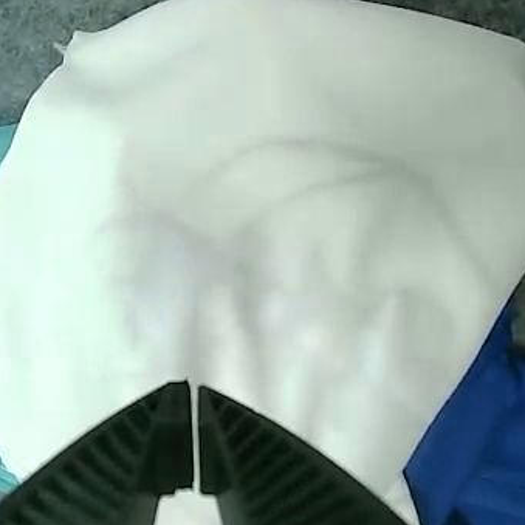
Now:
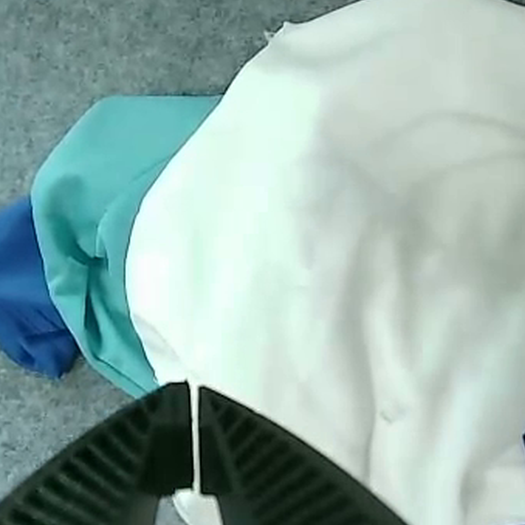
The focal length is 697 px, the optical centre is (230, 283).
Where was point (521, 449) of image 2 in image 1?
[401, 485]
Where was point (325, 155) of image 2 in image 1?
[135, 212]
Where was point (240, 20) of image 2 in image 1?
[34, 21]
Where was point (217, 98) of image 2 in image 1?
[16, 128]
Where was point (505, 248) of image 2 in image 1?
[353, 281]
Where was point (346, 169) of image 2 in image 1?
[162, 225]
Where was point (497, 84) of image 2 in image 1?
[318, 99]
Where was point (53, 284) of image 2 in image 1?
out of view
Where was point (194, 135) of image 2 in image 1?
out of view
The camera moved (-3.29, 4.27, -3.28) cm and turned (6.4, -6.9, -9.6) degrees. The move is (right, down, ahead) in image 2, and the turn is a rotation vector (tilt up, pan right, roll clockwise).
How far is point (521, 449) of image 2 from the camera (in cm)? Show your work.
Same point in image 1: (401, 485)
Lens distortion: small
Without the rotation = (401, 485) rotated by (-6.4, 6.9, 9.6) degrees = (456, 617)
Disparity in y = 617 − 449 = 168 px
Pixels from centre = 617 − 283 = 334 px
Depth = (focal length × move down − pixels from centre × move ahead) / disparity = (697 × 4.27 − 334 × (-3.28)) / 168 = (2976.19 − (-1095.52)) / 168 = 4071.71 / 168 = 24.2 cm
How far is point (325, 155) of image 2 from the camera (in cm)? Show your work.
Same point in image 1: (135, 212)
Lens distortion: small
Without the rotation = (135, 212) rotated by (-6.4, 6.9, 9.6) degrees = (226, 282)
Disparity in y = 282 − 155 = 127 px
Pixels from centre = 282 − 283 = -1 px
Depth = (focal length × move down − pixels from centre × move ahead) / disparity = (697 × 4.27 − (-1) × (-3.28)) / 127 = (2976.19 − 3.28) / 127 = 2972.91 / 127 = 23.4 cm
